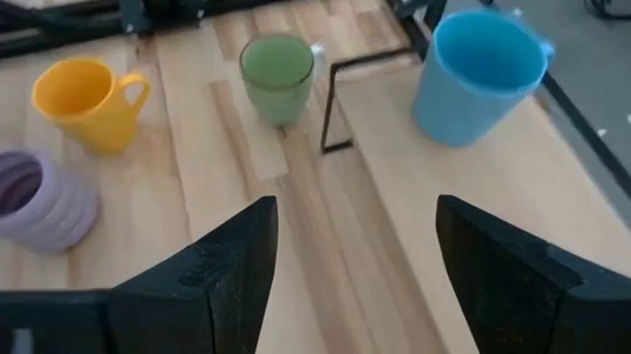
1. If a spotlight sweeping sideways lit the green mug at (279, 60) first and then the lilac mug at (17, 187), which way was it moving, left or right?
Left
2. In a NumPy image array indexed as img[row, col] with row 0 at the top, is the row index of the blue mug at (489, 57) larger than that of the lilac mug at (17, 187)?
No
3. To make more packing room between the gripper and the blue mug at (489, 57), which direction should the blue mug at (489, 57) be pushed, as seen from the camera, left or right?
Right
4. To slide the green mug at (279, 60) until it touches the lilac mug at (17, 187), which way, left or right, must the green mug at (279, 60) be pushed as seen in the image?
Left
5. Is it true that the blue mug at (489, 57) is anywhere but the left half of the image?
Yes
